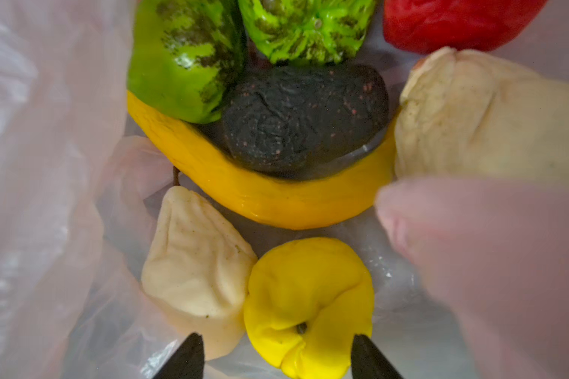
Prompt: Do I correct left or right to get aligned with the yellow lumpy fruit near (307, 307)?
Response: From what I can see, right.

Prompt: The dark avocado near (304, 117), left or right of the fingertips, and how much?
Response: Maybe 0.010 m right.

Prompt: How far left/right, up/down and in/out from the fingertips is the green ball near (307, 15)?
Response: Should be 0.010 m right, 0.107 m up and 0.073 m forward.

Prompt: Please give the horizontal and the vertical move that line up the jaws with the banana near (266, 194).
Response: Go 0.010 m left and 0.028 m up.

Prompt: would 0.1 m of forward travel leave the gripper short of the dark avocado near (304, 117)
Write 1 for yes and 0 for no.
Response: 0

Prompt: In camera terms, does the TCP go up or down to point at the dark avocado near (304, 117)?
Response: Up, in the image.

